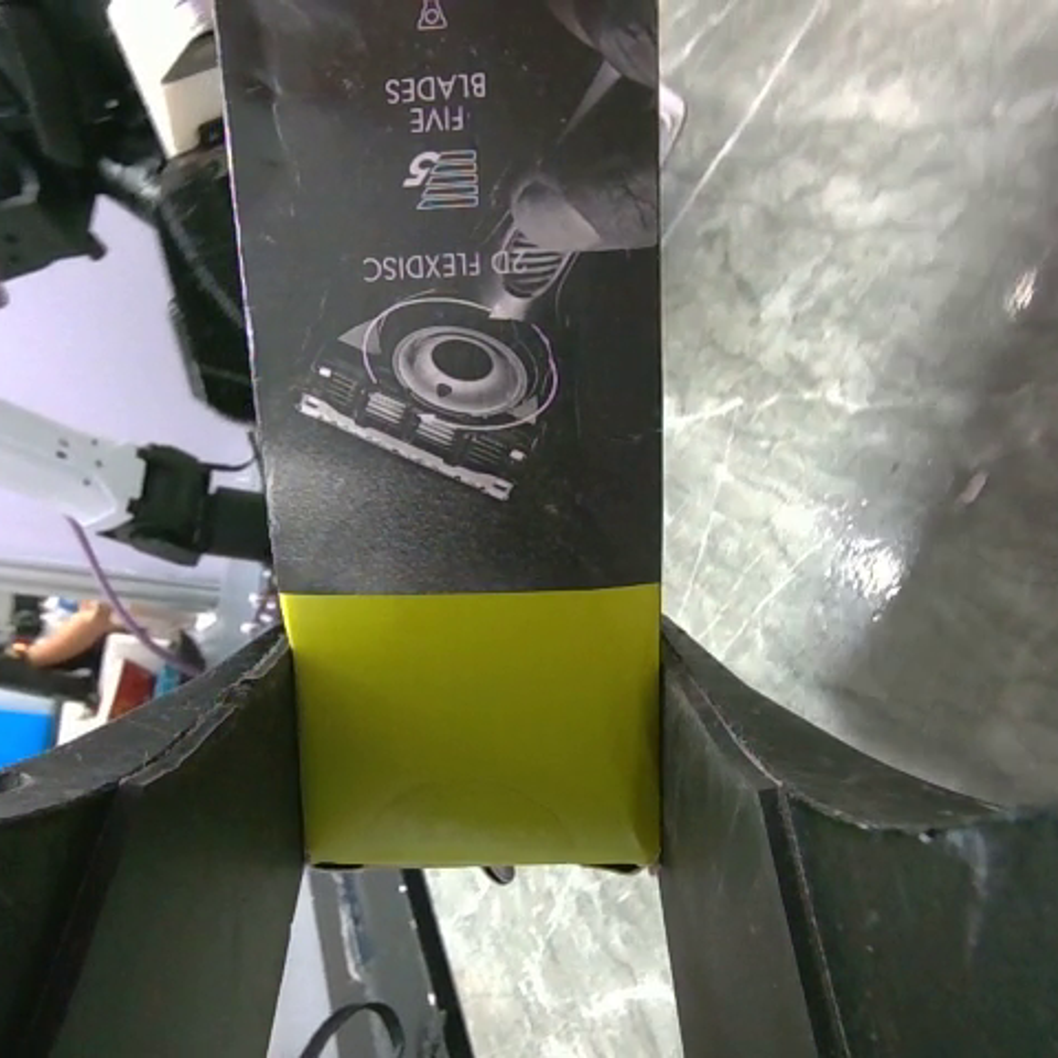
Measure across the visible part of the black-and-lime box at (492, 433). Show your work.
True size ≈ 5.3 cm
Endpoints: (263, 433), (660, 433)
Size in pixels = 660 - 263 = 397 px
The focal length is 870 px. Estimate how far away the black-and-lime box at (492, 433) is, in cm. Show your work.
Depth = focal length · true size / size in pixels = 870 · 5.3 / 397 = 11.6 cm
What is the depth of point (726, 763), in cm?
8.4
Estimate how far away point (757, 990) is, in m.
0.071
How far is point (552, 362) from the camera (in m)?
0.112
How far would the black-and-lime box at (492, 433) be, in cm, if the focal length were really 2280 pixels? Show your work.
Depth = focal length · true size / size in pixels = 2280 · 5.3 / 397 = 30.4 cm
